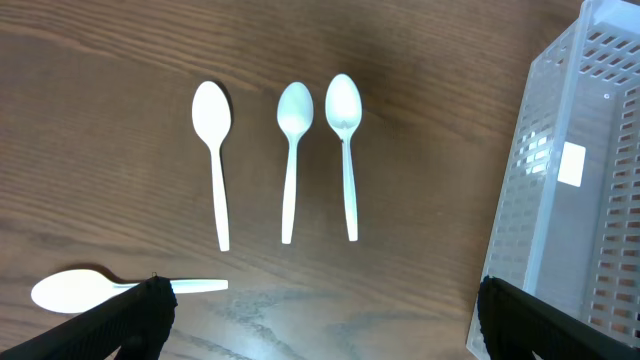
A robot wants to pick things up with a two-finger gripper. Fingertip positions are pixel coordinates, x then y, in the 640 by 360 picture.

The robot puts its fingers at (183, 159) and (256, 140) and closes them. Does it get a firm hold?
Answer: No

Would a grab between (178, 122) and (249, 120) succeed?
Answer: Yes

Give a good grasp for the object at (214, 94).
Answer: [[185, 120], [242, 118]]

